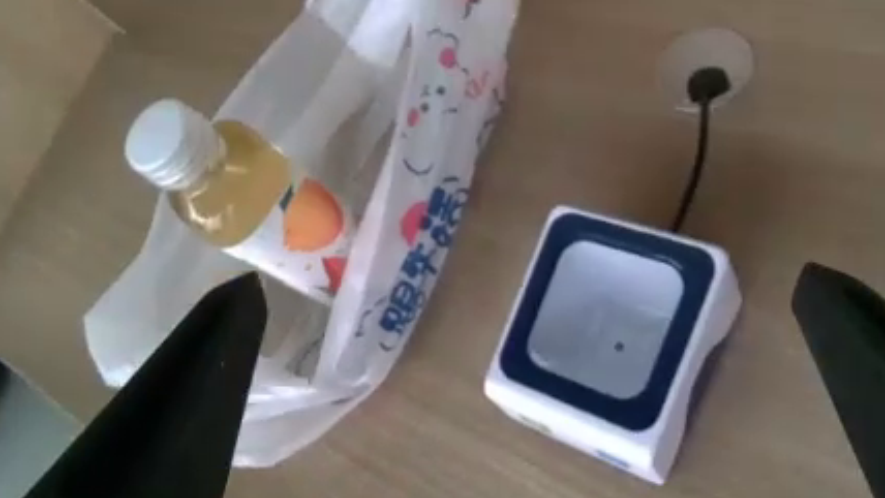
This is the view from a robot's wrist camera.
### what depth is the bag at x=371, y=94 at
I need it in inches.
18.8 inches

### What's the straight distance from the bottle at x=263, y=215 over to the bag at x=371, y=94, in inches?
6.6 inches

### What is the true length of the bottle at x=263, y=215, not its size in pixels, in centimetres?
13.8 centimetres

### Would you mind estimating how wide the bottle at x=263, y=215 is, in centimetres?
6.2 centimetres

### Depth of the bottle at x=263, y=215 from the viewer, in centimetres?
35.1 centimetres

